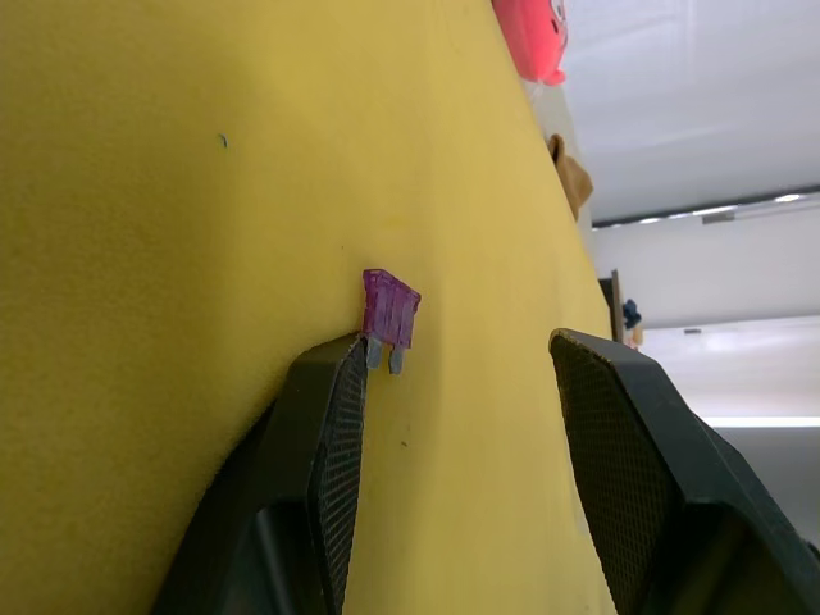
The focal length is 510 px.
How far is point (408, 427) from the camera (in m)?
0.12
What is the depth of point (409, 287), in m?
0.12
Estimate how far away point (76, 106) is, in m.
0.06
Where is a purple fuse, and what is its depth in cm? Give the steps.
Location: (391, 306)
Opposite edges: (392, 276), (392, 373)
Span in pixels = 373 - 276 = 97 px
Real span ~ 2.1 cm
Distance from the camera = focal length * real span / span in pixels = 510 * 2.1 / 97 = 11.0 cm
